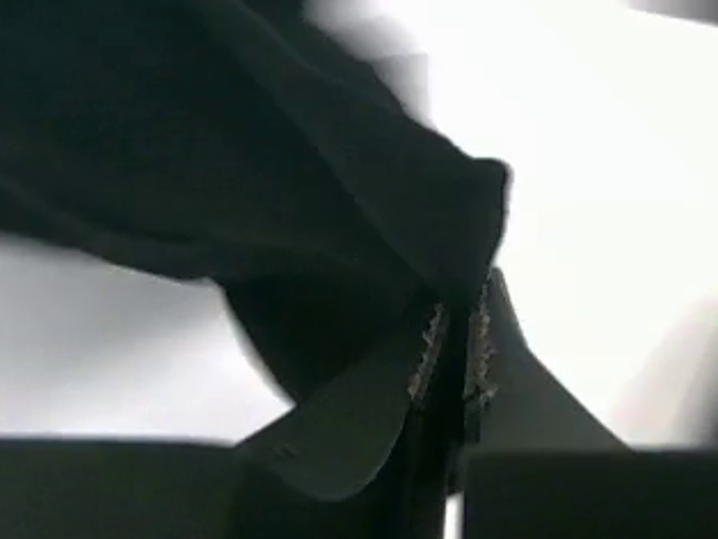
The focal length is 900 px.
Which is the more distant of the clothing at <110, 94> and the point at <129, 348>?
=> Looks like the point at <129, 348>.
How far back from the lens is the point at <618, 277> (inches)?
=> The depth is 18.6in.
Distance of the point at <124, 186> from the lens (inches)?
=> Somewhere near 10.2in.
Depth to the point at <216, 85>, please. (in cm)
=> 26.3cm from the camera.
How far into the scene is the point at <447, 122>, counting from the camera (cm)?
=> I'd say 40.7cm.
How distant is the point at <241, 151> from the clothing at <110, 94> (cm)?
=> About 4.4cm apart.
